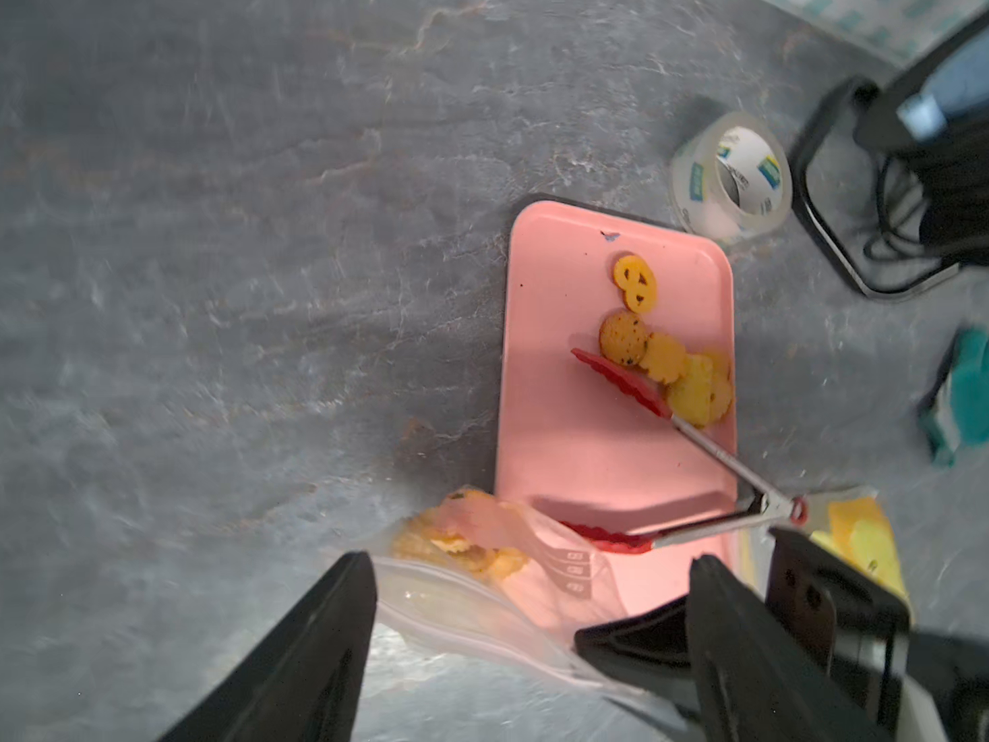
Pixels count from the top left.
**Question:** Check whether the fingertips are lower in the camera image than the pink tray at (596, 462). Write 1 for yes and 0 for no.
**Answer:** 1.

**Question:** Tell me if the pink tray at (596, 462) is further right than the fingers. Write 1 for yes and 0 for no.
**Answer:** 1

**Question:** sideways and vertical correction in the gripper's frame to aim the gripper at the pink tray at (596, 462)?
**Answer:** Shift 2.2 inches to the right and 6.4 inches down.

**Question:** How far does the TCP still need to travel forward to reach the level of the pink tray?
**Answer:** The pink tray: 8.3 inches.

